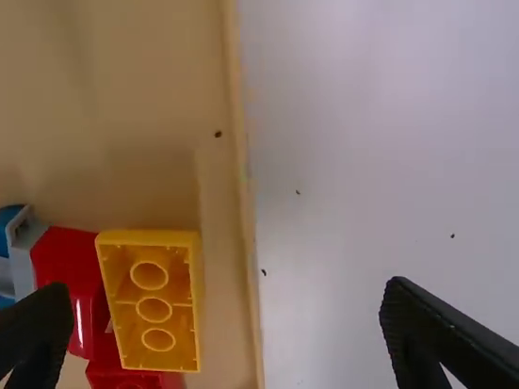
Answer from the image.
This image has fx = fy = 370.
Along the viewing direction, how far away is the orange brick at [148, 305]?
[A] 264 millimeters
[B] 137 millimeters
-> B
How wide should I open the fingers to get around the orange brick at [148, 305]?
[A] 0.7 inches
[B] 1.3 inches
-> B
